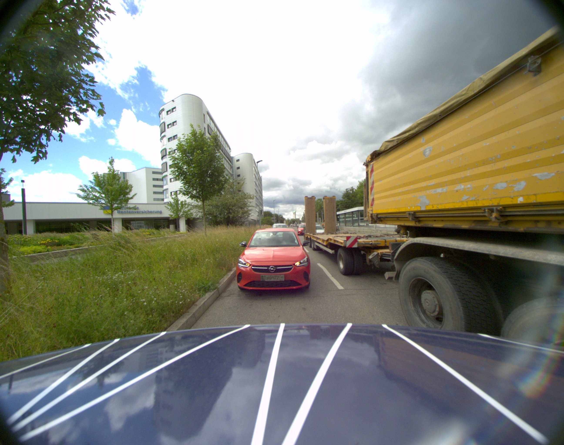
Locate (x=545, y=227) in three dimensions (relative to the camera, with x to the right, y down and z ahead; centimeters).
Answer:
(157, 2, 119)

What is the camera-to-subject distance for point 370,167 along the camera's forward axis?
3.43 metres

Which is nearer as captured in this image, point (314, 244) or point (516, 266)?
point (516, 266)

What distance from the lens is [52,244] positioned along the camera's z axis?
1176 centimetres

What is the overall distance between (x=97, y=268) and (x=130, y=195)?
48.7 feet

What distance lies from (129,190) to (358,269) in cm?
1917

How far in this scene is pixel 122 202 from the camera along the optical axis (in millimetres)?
17319

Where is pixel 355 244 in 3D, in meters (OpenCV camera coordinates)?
(2.12, 0.56, 5.76)

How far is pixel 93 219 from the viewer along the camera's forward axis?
114 feet

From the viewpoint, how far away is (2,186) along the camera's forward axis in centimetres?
1289

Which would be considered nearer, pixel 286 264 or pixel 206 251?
pixel 286 264

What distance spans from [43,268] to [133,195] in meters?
14.0

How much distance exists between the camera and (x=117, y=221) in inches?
1318

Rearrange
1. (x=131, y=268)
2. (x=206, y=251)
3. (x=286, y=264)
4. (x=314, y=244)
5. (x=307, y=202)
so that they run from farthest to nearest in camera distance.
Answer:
(x=307, y=202) > (x=314, y=244) > (x=206, y=251) > (x=131, y=268) > (x=286, y=264)

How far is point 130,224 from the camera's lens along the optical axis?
144 feet

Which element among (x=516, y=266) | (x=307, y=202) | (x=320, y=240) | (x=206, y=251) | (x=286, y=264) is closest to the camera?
(x=516, y=266)

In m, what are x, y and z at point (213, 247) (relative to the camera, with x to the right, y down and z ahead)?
(-2.63, 0.86, 7.47)

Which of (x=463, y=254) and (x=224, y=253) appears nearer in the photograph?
(x=463, y=254)

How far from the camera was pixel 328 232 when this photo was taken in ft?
47.6

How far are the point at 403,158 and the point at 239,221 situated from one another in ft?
67.1

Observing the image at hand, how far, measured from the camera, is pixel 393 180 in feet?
8.88

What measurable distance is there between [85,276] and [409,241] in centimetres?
674

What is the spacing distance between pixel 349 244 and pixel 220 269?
373cm
